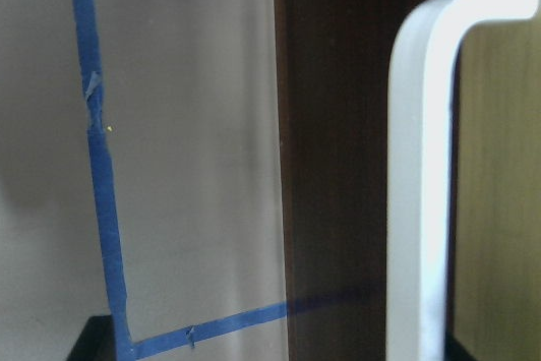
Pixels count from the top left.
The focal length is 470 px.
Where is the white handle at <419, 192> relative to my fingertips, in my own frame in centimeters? right: 4.3 / up: 5.0 / back: 2.5
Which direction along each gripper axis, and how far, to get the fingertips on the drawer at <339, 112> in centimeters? right: 4.1 / up: 7.1 / forward: 5.5
